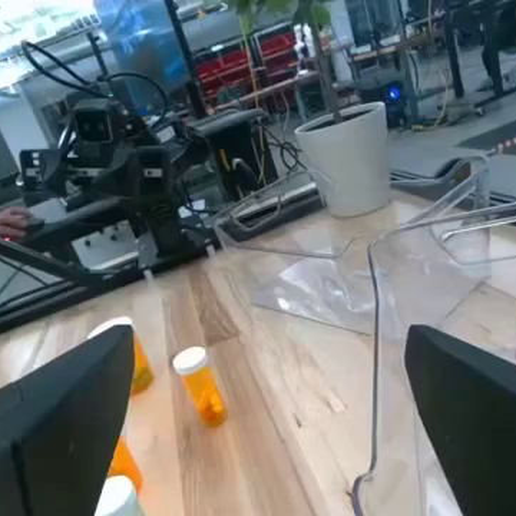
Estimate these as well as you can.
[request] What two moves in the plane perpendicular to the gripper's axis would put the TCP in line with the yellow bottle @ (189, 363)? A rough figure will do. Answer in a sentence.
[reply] The in-plane displacement from the gripper axis to the yellow bottle @ (189, 363) amounts to 4 centimetres to the left and 14 centimetres down.
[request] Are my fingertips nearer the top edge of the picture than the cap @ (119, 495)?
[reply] Yes.
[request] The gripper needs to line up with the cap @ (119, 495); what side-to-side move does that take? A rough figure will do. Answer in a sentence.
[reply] To line the gripper up with the cap @ (119, 495), it needs to move 7 centimetres to the left.
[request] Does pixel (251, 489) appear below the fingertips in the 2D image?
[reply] Yes.
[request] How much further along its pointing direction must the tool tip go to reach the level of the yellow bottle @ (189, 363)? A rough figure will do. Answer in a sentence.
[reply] The approach-axis offset between the TCP and the yellow bottle @ (189, 363) is 21 centimetres.
